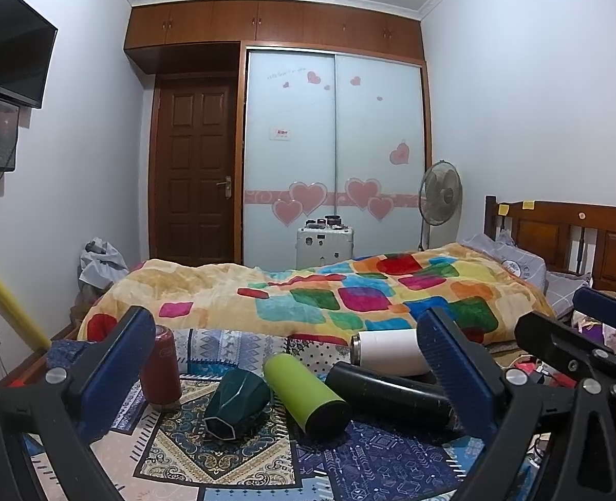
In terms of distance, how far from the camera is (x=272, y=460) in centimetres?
31.2

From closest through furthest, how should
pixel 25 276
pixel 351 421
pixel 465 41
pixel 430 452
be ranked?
1. pixel 430 452
2. pixel 351 421
3. pixel 25 276
4. pixel 465 41

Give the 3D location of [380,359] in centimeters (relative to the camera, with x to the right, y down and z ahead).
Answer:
(11.5, 17.4, 47.1)

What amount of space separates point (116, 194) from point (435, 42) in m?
2.88

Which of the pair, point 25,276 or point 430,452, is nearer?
point 430,452

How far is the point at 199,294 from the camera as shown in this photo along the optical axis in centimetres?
88.9

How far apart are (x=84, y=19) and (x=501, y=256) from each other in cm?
268.1

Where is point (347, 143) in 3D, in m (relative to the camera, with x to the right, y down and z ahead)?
(0.303, -0.801, 2.286)

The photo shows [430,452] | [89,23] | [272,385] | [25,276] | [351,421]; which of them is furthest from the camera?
[89,23]

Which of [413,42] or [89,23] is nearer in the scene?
[89,23]

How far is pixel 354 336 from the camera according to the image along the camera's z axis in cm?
51.1

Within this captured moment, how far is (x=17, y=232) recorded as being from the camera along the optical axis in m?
0.98

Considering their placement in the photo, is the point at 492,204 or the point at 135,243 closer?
the point at 492,204

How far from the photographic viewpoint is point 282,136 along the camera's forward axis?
7.310 ft

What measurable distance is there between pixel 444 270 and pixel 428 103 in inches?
69.24

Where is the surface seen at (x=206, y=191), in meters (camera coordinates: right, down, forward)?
(-0.934, -0.537, 2.761)

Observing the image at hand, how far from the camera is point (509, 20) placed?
3.837 ft

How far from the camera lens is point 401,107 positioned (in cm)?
228.9

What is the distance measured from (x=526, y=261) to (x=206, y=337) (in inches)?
50.93

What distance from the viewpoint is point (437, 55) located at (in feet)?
6.65

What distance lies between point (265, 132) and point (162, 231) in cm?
140.2

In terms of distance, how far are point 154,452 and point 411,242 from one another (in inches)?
95.13

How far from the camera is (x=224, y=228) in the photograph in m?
2.83
